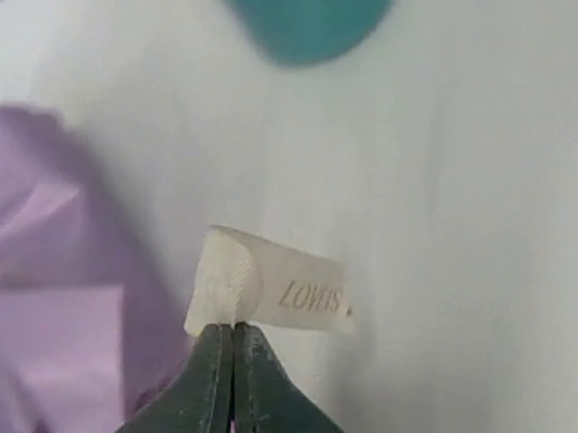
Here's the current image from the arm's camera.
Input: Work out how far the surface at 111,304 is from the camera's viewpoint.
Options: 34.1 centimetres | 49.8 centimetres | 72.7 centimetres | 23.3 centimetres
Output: 34.1 centimetres
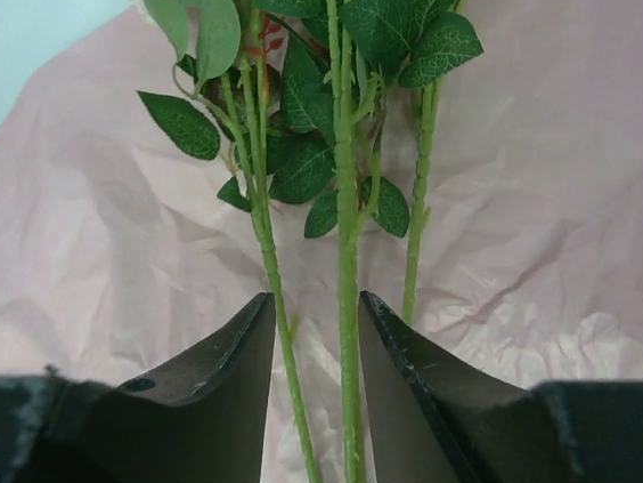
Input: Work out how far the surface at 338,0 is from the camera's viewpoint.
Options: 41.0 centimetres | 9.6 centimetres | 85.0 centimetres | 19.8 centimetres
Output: 19.8 centimetres
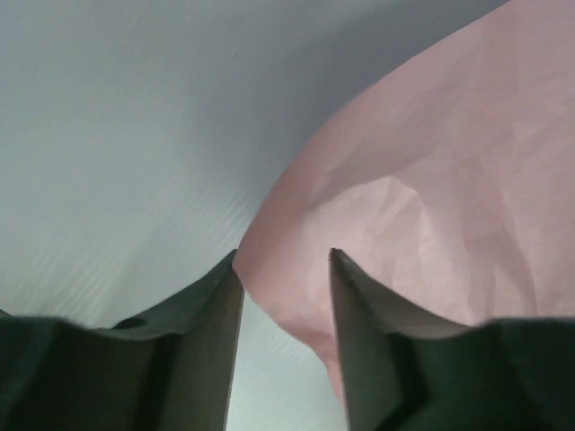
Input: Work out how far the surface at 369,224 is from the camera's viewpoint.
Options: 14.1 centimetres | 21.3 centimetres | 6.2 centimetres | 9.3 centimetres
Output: 21.3 centimetres
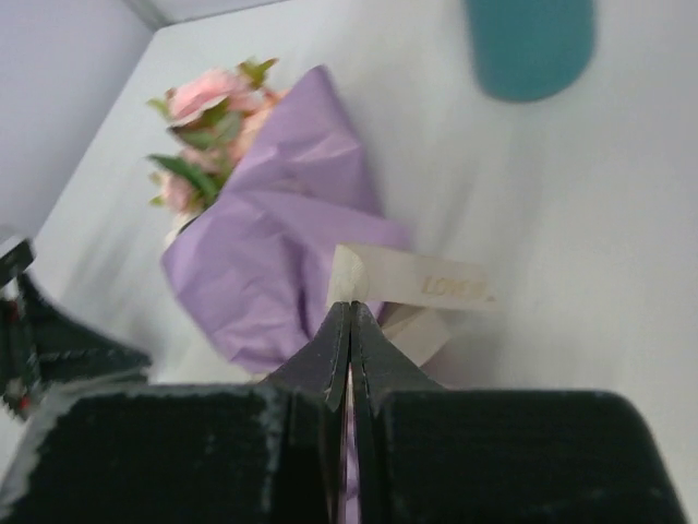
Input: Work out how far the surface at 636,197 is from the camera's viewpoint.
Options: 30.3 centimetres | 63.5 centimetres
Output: 30.3 centimetres
